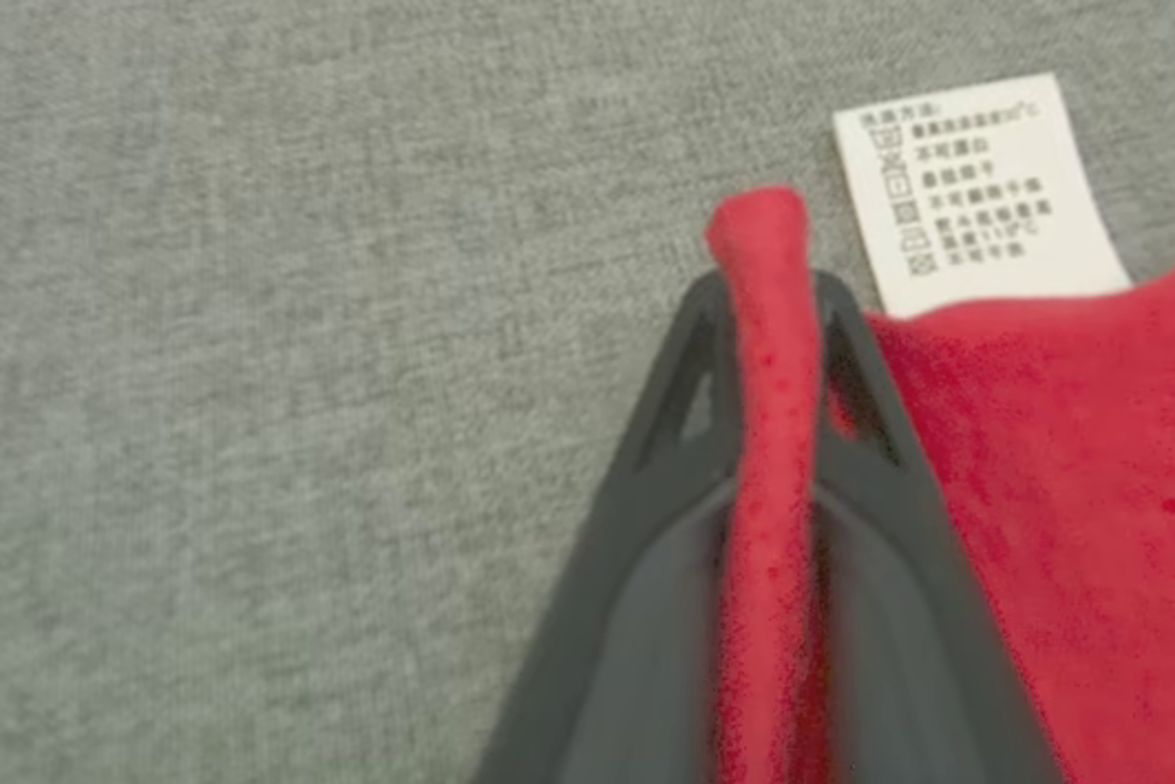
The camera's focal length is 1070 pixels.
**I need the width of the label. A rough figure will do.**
Around 26 millimetres

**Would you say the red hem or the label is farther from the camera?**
The label

